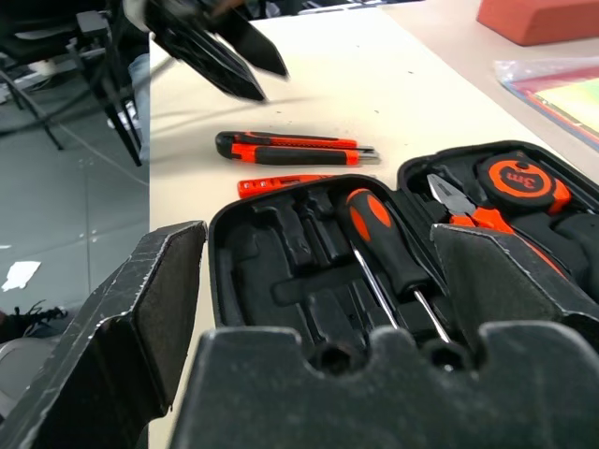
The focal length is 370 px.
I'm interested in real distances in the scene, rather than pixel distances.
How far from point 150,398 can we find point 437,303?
191mm

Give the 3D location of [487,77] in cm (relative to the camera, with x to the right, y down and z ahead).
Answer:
(23.2, -17.6, 45.0)

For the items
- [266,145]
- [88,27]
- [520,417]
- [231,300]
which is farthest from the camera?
[88,27]

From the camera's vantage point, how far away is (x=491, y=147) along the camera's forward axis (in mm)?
307

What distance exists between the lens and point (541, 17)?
48.6 centimetres

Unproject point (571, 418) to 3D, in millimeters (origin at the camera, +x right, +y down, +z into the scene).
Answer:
(31, 22, 41)

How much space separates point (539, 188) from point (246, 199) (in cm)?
21.5

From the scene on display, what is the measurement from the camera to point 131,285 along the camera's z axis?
0.203 ft

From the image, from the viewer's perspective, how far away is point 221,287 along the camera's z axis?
0.228 m

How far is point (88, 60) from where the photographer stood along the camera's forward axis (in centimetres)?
100.3

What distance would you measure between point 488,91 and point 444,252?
0.407 metres

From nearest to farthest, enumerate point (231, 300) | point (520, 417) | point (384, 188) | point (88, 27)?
point (520, 417) → point (231, 300) → point (384, 188) → point (88, 27)

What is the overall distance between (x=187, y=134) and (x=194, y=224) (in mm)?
319

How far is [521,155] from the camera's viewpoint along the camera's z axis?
300 mm

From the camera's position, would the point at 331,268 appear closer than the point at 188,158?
Yes

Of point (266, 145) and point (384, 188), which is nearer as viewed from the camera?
point (384, 188)

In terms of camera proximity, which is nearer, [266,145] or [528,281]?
[528,281]

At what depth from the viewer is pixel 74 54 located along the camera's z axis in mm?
976

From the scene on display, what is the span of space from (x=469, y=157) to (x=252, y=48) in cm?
20.3

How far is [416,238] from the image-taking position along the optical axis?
250 millimetres

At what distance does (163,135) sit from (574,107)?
426 millimetres

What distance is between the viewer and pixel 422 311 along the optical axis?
215mm

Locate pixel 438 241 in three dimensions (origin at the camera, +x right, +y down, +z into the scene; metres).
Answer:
(0.038, 0.005, 0.100)
